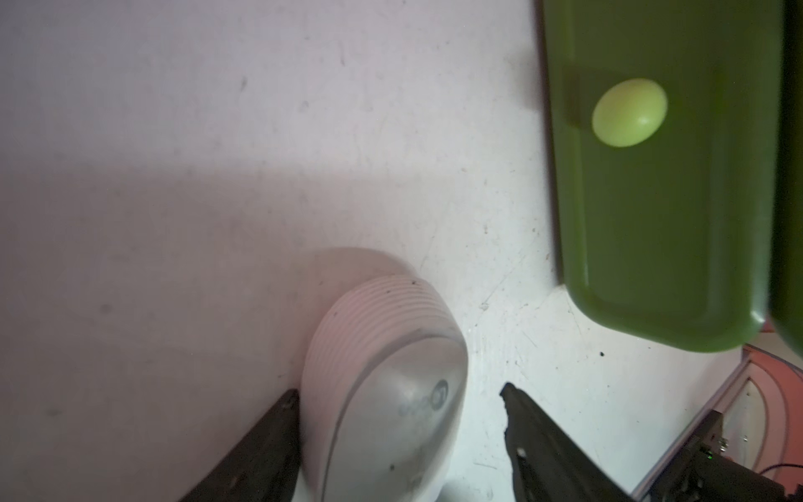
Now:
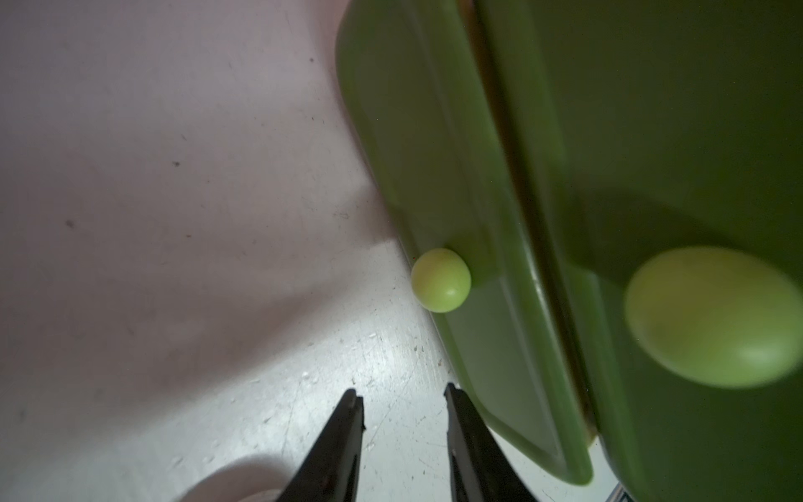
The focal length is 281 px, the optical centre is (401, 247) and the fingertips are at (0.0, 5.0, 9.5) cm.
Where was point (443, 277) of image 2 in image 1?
[637, 102]
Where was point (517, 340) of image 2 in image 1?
[710, 174]
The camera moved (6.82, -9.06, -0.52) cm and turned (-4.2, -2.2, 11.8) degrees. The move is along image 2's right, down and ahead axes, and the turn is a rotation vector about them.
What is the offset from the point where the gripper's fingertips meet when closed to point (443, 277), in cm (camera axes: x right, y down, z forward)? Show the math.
Match in image 1: (637, 102)
Lens distortion: small
With the camera's turn undone = (637, 102) rotated by (4.2, 2.2, -11.8) degrees = (628, 18)
Parallax in y = 18 − 277 = -259 px
Pixels from centre = 18 − 247 = -229 px
Depth = (focal length × move down − pixels from centre × move ahead) / parallax = (281 × (-9.06) − (-229) × (-0.52)) / (-259) = (-2545.86 − 119.08) / (-259) = -2664.94 / (-259) = 10.3 cm
Right of the camera = (x − centre x) × depth / focal length = (443 − 401) × 10.3 / 281 = 1.5 cm
Down from the camera = (y − centre y) × depth / focal length = (277 − 247) × 10.3 / 281 = 1.1 cm
Offset = (right, down, depth) − fingertips = (1.5, 1.1, 10.3) − (0.0, 5.0, 9.5) = (1.5, -3.9, 0.8) cm
If I closed now, would that point be between the fingertips? no
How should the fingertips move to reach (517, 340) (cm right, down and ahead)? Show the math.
Match in image 1: (710, 174)
Lens distortion: small
With the camera's turn undone = (710, 174) rotated by (4.2, 2.2, -11.8) degrees = (720, 80)
Parallax in y = 80 − 340 = -260 px
Pixels from centre = 80 − 247 = -167 px
Depth = (focal length × move down − pixels from centre × move ahead) / parallax = (281 × (-9.06) − (-167) × (-0.52)) / (-260) = (-2545.86 − 86.84) / (-260) = -2632.7 / (-260) = 10.1 cm
Right of the camera ≈ 4.2 cm
Down from the camera ≈ 3.2 cm
Offset = (right, down, depth) − fingertips = (4.2, 3.2, 10.1) − (0.0, 5.0, 9.5) = (4.2, -1.8, 0.6) cm
If I closed now, would that point be between the fingertips? maybe
